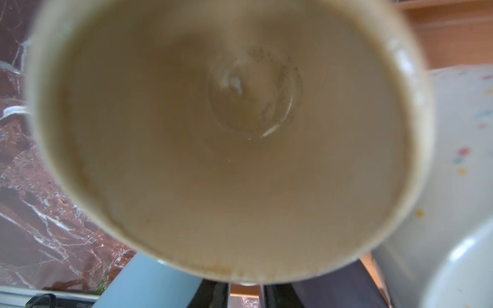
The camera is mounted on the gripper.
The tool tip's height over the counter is 5.8 cm.
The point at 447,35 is 0.0 cm above the counter.
